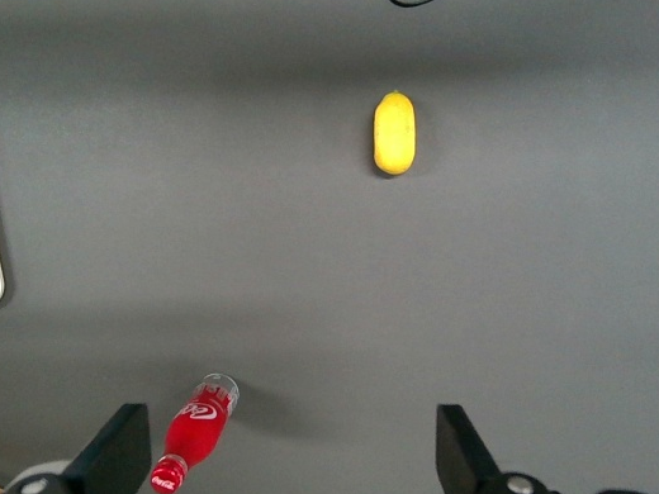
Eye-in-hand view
Operator: How far from the camera would you say point (241, 70) is?
Robot: 21.7 inches.
Operator: Which of these is closer to the viewer: point (342, 454) or point (394, 146)?
Robot: Point (394, 146).
Operator: I want to know how far point (441, 317) is from the camera.
Robot: 23.3 inches.
Operator: Would you say point (1, 155) sits under 10 inches away from the camera?
Robot: Nope.
Operator: How far back from the lens is point (339, 38)?
Robot: 21.5 inches.
Operator: Please tell me the depth of point (266, 270) as seen from the camera.
Robot: 23.0 inches.
